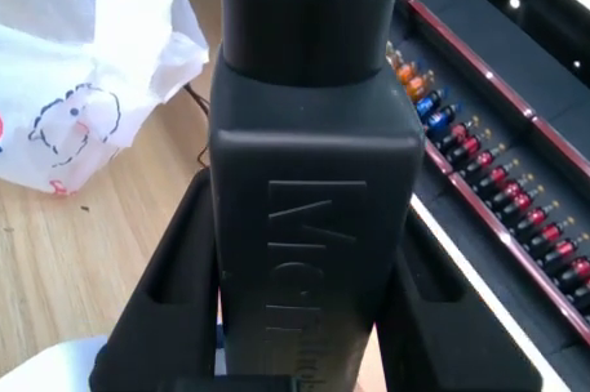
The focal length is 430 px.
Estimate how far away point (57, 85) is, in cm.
23.9
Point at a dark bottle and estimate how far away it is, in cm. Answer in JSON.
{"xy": [318, 139], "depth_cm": 6.2}
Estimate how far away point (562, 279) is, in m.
1.49
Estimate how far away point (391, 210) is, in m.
0.07
